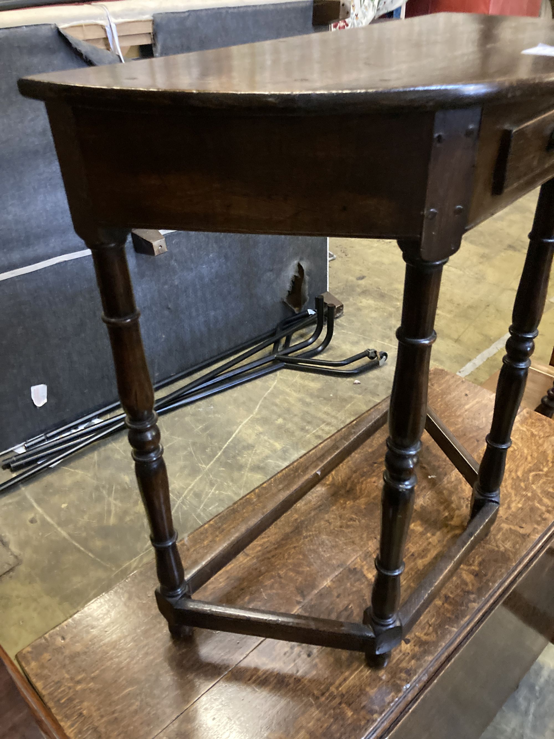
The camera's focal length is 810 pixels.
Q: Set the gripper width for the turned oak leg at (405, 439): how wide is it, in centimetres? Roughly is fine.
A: approximately 4cm
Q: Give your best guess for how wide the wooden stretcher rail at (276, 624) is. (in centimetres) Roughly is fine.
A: approximately 4cm
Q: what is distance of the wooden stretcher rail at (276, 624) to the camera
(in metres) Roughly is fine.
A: approximately 1.25m
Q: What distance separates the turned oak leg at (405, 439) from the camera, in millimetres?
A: approximately 1074mm
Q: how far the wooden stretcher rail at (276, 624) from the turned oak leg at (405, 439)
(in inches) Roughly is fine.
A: approximately 15in
